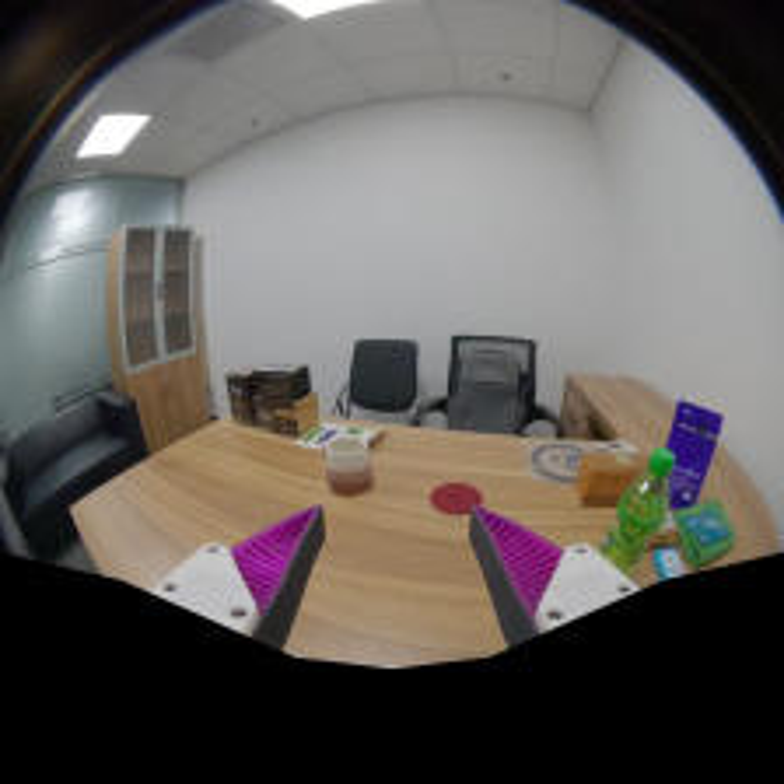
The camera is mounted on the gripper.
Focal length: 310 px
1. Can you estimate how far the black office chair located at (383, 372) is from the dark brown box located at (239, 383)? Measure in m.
about 0.977 m
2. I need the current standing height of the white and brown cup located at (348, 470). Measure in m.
about 0.080 m
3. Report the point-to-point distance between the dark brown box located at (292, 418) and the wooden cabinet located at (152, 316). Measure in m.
about 2.012 m
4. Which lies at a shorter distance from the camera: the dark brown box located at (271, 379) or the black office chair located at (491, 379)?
the dark brown box
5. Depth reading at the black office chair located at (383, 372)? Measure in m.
about 1.648 m
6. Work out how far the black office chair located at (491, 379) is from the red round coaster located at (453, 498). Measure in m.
about 0.872 m
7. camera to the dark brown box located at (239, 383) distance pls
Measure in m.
about 0.739 m
